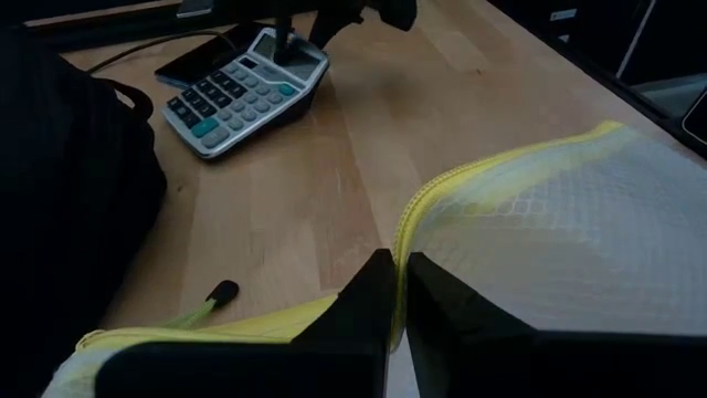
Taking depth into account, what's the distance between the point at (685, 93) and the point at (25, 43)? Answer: About 90.4 in, straight-line.
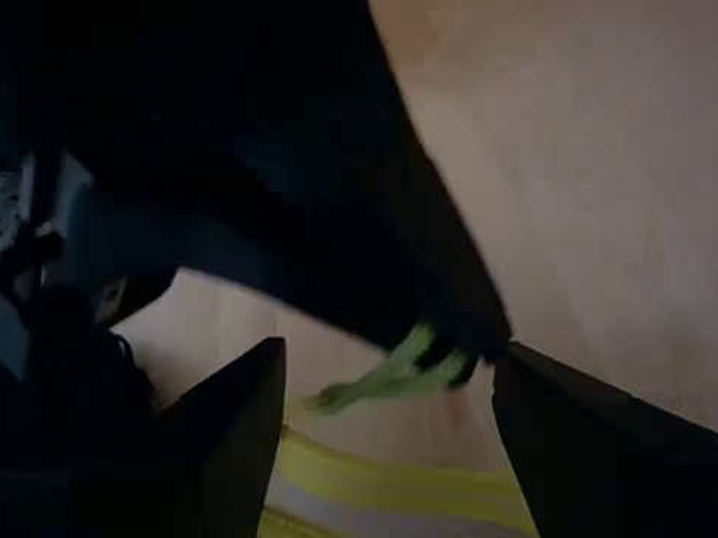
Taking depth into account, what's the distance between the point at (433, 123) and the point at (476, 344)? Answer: About 6.7 in, straight-line.
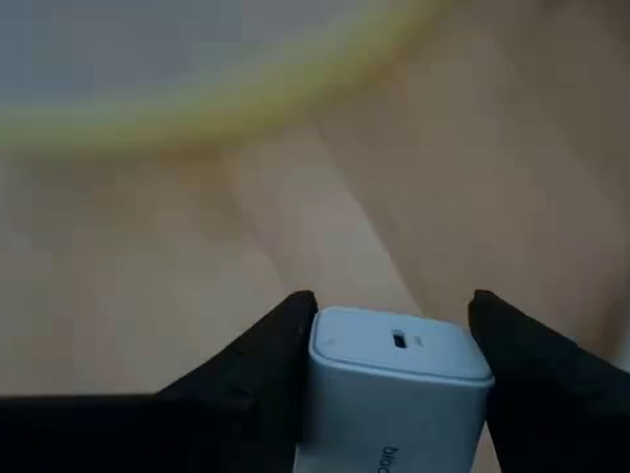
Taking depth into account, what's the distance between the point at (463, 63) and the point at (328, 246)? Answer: About 4.1 in, straight-line.
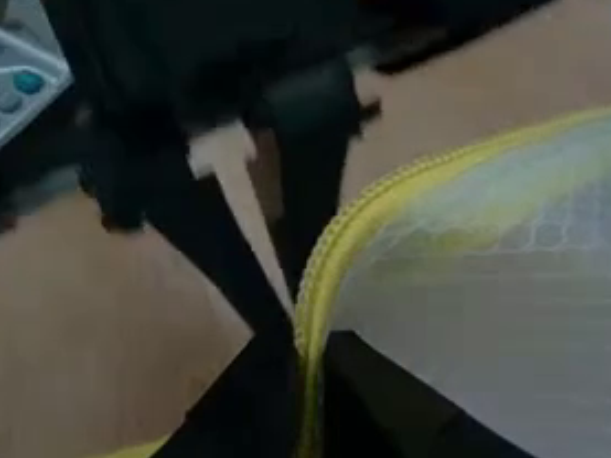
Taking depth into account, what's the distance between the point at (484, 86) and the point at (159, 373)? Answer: About 7.6 in, straight-line.
